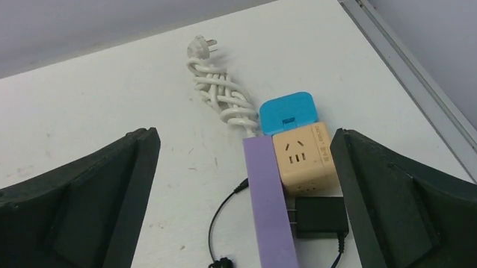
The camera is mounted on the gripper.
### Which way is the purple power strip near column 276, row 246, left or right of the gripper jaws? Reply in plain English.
With respect to the fingers, the purple power strip is located on the right.

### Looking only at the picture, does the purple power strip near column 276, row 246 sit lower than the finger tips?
Yes.

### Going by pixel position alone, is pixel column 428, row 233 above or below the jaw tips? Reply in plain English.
In the image, pixel column 428, row 233 is below the jaw tips.

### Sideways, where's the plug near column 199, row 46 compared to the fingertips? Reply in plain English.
For the fingers to line up with the plug near column 199, row 46, the hand should shift 7 centimetres left.

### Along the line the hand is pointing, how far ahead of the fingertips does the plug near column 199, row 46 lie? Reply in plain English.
The approach depth from the fingertips to the plug near column 199, row 46 is about 27 centimetres.

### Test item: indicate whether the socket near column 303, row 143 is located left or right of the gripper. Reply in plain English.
To bring the tool in line with the socket near column 303, row 143, nudge it right.

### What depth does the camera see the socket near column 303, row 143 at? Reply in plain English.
The socket near column 303, row 143 lies at roughly 33 centimetres from the camera.

